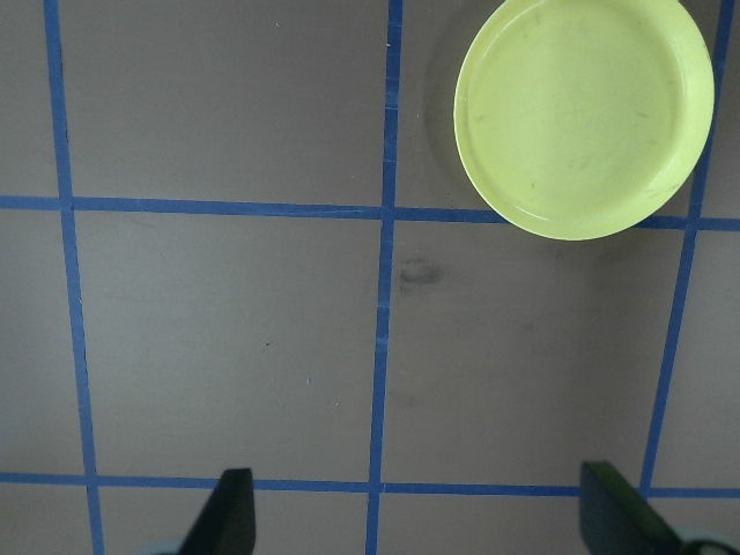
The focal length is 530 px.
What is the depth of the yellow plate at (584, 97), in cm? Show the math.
True span ≈ 18.6 cm
Edges: (454, 119), (710, 119)
Apparent span = 710 - 454 = 256 px
Distance from the camera = focal length * true span / apparent span = 530 * 18.6 / 256 = 38.5 cm
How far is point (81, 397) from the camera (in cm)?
44.5
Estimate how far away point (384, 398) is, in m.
0.45
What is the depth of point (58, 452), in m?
0.46
